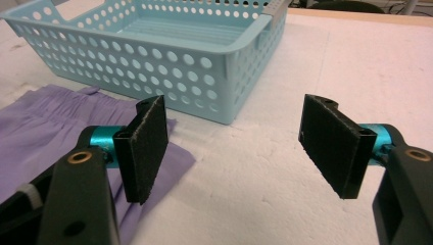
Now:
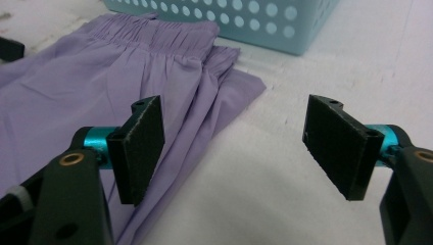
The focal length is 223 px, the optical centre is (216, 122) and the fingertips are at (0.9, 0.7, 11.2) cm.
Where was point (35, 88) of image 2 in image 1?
out of view
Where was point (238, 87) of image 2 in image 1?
[167, 165]
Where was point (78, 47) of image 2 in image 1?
[13, 126]
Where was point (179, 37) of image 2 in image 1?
[115, 115]
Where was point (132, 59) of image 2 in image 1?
[68, 138]
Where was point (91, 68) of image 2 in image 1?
[24, 150]
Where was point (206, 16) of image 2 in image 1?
[144, 90]
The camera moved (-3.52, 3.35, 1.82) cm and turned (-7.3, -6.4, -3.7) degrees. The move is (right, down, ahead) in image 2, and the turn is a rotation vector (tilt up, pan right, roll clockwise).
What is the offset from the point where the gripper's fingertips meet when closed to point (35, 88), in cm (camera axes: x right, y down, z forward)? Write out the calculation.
Same point in image 1: out of view, so can't triangulate
Estimated depth ~ 18.1 cm
Right of the camera ~ -14.9 cm
Down from the camera ~ -2.8 cm
From the fingertips = (right, down, depth) - fingertips = (-14.9, -2.8, 18.1) - (0.9, 0.7, 11.2) = (-15.8, -3.5, 6.9) cm
Is that point where the fingertips would close? no
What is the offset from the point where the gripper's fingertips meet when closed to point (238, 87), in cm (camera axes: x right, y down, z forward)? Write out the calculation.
Same point in image 1: (167, 165)
Lens distortion: small
Corrected for the turn = (167, 165) rotated by (7.3, 6.4, 3.7) degrees = (191, 133)
Disparity in x = 191 - 238 = -47 px
Pixels from centre = 191 - 216 = -25 px
Depth = (focal length * move right - pixels from centre * move ahead) / disparity = (223 * (-3.52) - (-25) * 1.82) / (-47) = (-784.96 - (-45.5)) / (-47) = -739.46 / (-47) = 15.7 cm
Right of the camera = (x - centre x) * depth / focal length = (238 - 216) * 15.7 / 223 = 1.5 cm
Down from the camera = (y - centre y) * depth / focal length = (87 - 122) * 15.7 / 223 = -2.5 cm
From the fingertips = (right, down, depth) - fingertips = (1.5, -2.5, 15.7) - (0.9, 0.7, 11.2) = (0.6, -3.2, 4.5) cm
Is that point where the fingertips would close? no
